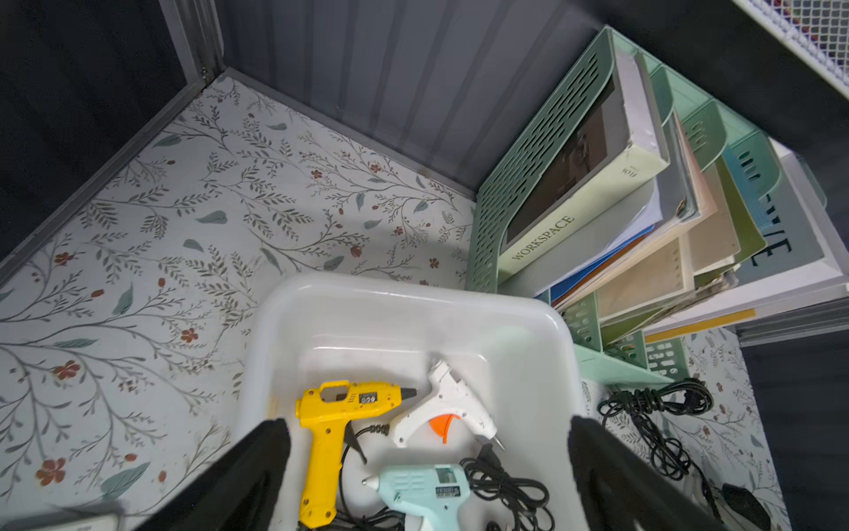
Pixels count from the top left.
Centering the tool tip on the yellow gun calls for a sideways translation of 0.058 metres left.
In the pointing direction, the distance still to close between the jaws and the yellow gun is 0.160 metres.
